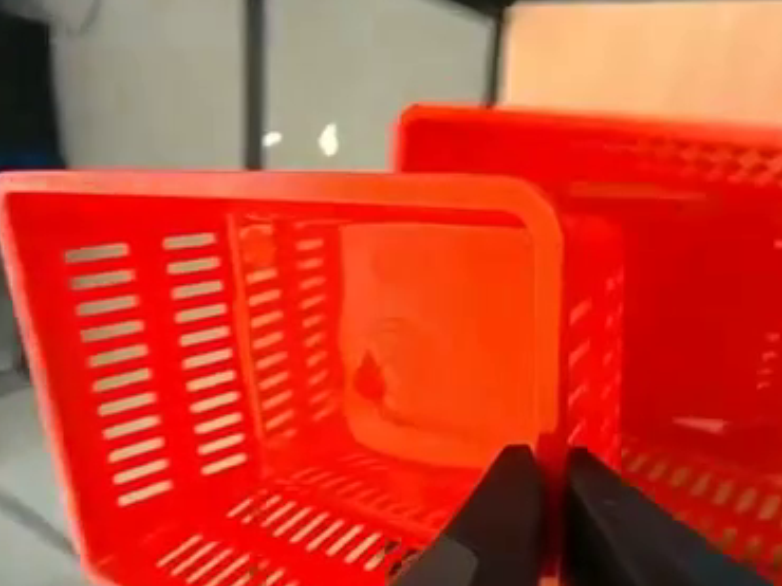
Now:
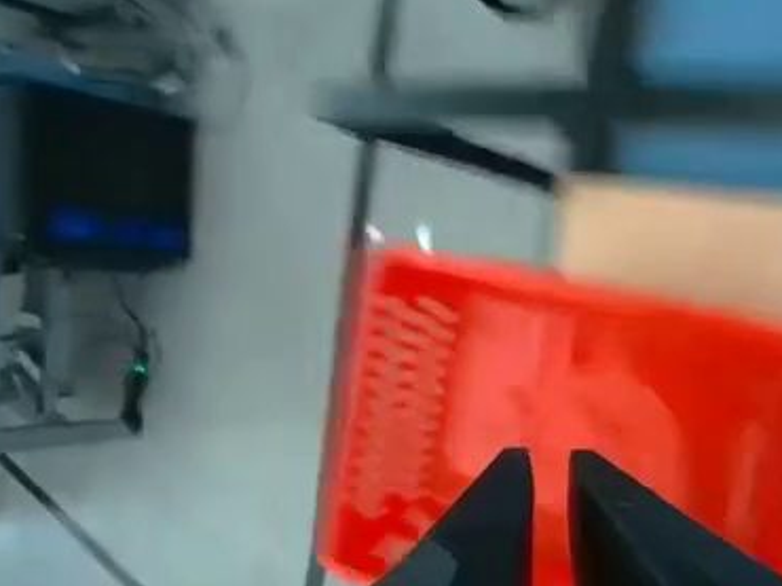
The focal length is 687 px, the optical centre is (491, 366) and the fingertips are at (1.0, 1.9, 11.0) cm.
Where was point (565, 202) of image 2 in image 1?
[509, 33]
